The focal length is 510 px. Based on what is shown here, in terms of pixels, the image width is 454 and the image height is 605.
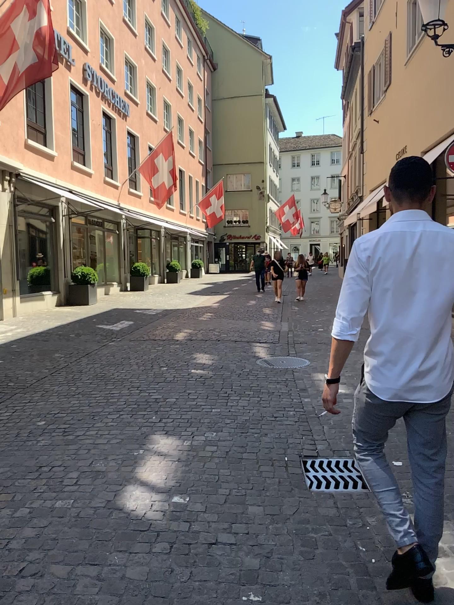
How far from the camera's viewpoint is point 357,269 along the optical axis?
1922 millimetres

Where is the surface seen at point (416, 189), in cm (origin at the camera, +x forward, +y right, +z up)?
(193, 72, 43)

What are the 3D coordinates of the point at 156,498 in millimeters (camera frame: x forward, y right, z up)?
(2873, -408, -1125)

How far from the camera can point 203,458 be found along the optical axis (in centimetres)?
346

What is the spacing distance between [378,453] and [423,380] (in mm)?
394

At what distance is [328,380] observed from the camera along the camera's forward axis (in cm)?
210

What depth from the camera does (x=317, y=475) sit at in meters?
3.24

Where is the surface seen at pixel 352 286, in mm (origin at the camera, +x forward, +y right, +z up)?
(1942, 478, 57)

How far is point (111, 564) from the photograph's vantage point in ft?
7.36

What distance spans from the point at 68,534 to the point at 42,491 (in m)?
0.58

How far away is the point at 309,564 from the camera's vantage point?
2273 mm

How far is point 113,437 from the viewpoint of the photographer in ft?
12.7

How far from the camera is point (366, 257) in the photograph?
1.89 m

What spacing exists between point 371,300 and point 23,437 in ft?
10.2

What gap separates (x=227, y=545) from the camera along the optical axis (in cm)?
240

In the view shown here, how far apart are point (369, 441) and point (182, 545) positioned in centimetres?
104

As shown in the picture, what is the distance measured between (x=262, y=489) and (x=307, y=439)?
3.11 ft
